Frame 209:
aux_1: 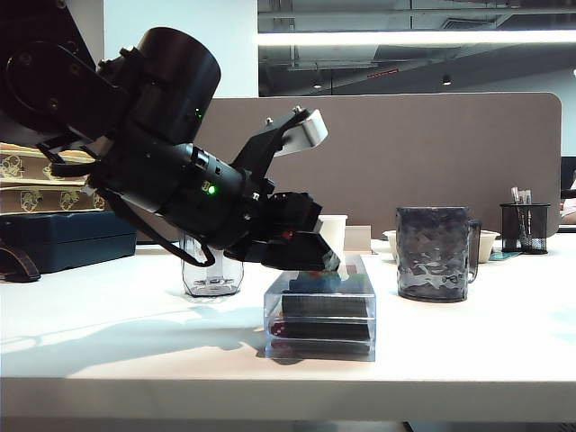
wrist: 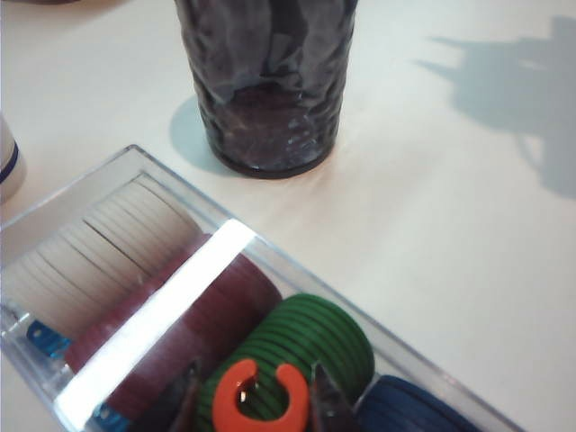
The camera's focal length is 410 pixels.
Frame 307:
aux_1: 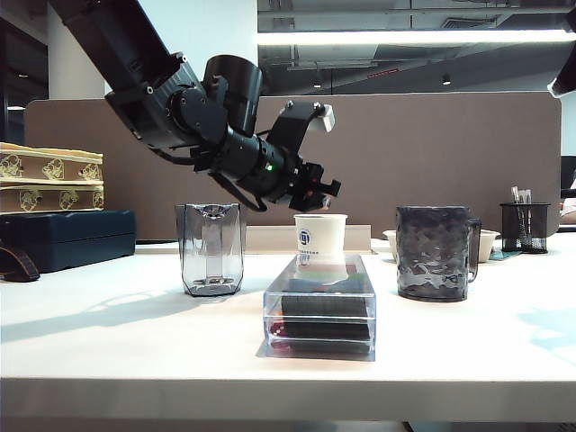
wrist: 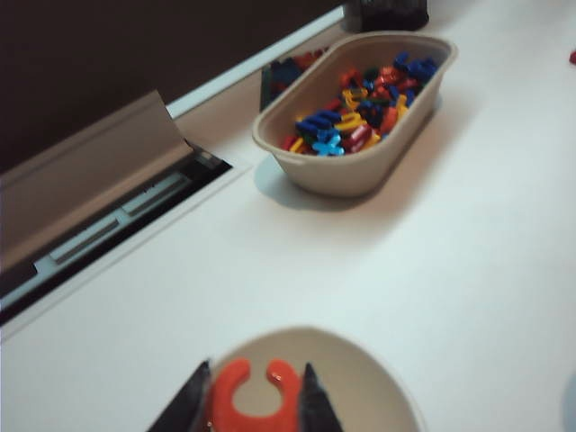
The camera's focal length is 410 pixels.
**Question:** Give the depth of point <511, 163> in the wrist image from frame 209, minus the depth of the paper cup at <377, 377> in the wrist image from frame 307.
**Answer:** 9.3 cm

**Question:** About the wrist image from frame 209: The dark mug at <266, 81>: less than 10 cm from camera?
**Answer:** No

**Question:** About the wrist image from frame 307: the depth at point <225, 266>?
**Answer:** ~28.2 cm

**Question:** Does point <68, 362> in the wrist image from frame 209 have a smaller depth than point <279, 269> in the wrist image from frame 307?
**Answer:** Yes

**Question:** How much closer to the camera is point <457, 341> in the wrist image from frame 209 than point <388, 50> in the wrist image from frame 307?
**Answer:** 21.7 cm

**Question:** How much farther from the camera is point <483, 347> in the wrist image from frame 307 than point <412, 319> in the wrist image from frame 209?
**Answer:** 3.9 cm

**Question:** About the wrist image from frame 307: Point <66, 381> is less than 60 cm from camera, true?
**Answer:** Yes

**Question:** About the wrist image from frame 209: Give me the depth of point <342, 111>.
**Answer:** ~24.2 cm

